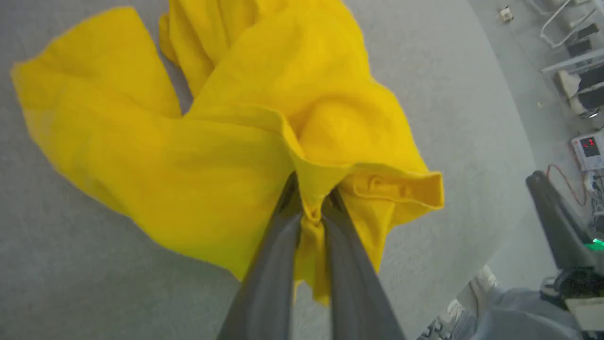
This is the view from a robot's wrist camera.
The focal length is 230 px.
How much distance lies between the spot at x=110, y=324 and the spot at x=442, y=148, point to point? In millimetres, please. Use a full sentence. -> The direct distance between the spot at x=110, y=324 and the spot at x=442, y=148 works out to 342 millimetres.
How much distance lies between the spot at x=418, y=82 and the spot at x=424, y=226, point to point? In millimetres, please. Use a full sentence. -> The direct distance between the spot at x=418, y=82 and the spot at x=424, y=226 works out to 175 millimetres.
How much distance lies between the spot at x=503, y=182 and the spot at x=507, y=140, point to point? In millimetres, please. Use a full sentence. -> The direct distance between the spot at x=503, y=182 and the spot at x=507, y=140 works out to 89 millimetres.
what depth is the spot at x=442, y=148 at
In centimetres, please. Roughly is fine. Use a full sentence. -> The depth of the spot at x=442, y=148 is 29 centimetres.
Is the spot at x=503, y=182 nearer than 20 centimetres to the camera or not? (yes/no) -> no
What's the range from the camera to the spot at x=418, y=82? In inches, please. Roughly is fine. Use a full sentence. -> From where the picture was taken, the spot at x=418, y=82 is about 11 inches away.
